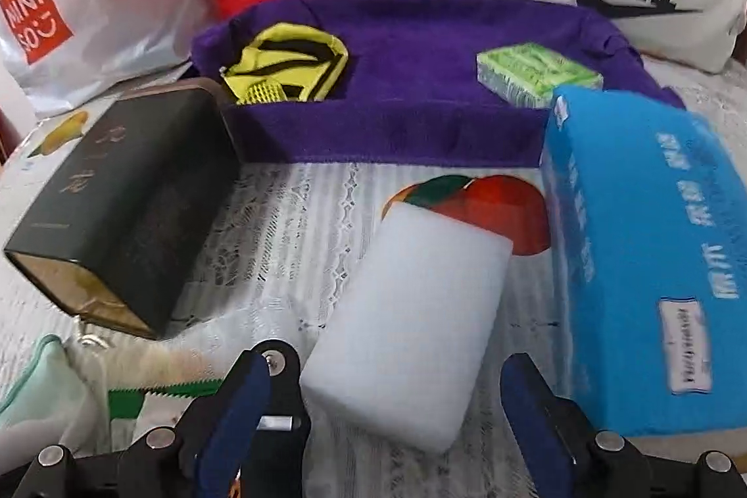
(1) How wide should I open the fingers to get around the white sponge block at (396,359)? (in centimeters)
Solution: 4.9 centimeters or so.
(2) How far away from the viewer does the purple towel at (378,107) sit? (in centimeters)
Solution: It's about 19.4 centimeters away.
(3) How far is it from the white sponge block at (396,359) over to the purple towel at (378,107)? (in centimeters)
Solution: I get 12.9 centimeters.
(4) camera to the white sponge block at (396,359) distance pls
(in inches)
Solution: 4.7 inches from the camera.
